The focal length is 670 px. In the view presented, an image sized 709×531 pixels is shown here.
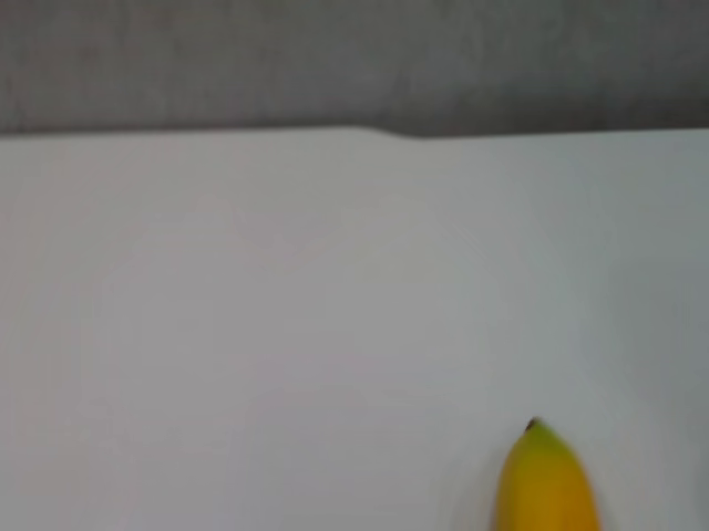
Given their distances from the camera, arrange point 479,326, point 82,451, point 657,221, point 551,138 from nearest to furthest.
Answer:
point 82,451 < point 479,326 < point 657,221 < point 551,138

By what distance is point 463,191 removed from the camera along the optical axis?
1.551 ft

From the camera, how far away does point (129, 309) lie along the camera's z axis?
39.8 centimetres

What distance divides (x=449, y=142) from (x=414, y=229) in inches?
4.05

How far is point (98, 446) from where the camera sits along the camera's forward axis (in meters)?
0.338

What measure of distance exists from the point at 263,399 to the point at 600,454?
17.3 centimetres

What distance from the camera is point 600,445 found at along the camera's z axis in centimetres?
34.2

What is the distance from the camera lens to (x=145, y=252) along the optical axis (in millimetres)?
430

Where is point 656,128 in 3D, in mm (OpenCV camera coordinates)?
(251, -114, 553)

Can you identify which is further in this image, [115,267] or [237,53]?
[237,53]

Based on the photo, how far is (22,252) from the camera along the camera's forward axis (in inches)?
17.02

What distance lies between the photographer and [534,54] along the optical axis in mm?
502

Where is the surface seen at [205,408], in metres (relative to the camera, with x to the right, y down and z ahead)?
(-0.073, 0.073, 0.352)

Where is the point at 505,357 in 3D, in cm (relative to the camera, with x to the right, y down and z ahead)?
(8.8, 5.0, 37.6)

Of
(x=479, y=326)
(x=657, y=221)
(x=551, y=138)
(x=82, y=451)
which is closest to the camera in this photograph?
(x=82, y=451)

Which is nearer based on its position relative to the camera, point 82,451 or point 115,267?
point 82,451

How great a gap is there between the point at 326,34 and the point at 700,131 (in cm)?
28.9

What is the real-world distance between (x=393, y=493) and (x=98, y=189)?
298 mm

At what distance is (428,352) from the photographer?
1.239ft

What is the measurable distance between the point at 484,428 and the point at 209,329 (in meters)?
0.162

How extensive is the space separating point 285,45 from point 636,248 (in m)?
0.276

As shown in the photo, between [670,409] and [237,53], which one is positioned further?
[237,53]

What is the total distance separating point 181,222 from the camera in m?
0.449
